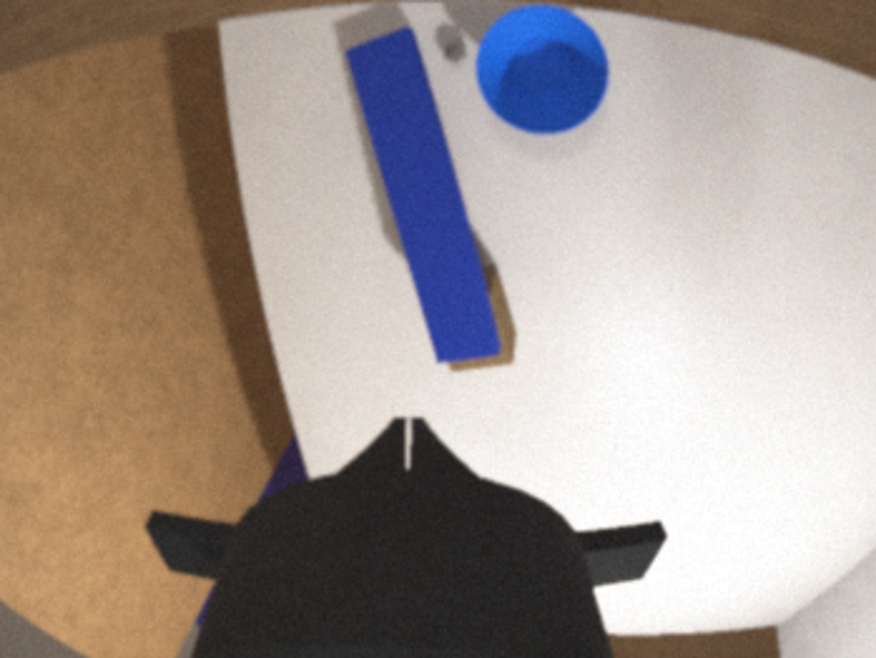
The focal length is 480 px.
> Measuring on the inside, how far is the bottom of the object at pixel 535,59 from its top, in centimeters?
3.5
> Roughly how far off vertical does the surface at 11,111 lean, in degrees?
0
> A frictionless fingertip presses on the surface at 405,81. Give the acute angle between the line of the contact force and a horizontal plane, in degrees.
77
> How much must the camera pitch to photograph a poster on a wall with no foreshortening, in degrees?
52
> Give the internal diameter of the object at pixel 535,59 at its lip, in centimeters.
8.2
